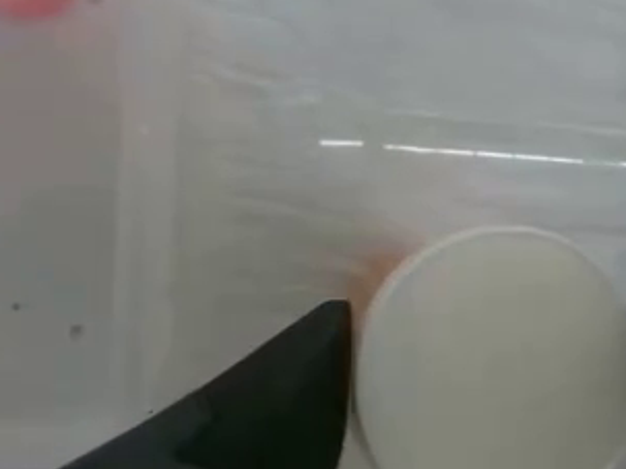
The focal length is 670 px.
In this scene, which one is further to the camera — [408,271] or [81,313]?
[81,313]

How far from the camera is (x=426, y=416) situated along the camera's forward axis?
0.10 m

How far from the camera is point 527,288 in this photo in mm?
98

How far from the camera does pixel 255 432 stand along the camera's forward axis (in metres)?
0.07

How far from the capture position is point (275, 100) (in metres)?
0.16

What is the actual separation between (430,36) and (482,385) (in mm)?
96

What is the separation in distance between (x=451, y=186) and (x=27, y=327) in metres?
0.10

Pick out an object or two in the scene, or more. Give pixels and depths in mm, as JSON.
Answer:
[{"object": "white-capped bottle", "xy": [492, 374], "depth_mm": 97}]

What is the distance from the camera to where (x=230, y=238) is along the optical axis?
16.3 cm

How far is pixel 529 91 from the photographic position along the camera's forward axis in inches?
6.38

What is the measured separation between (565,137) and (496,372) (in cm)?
8.7

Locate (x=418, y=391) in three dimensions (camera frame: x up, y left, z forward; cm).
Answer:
(-2.3, -1.5, 9.7)

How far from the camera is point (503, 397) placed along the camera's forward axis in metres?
0.10

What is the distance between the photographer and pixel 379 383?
3.84 inches

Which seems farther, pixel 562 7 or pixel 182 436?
pixel 562 7

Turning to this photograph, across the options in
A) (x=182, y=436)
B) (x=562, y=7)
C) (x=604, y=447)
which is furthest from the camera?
(x=562, y=7)

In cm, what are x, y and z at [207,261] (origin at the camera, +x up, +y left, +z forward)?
(-0.6, 2.3, 16.3)
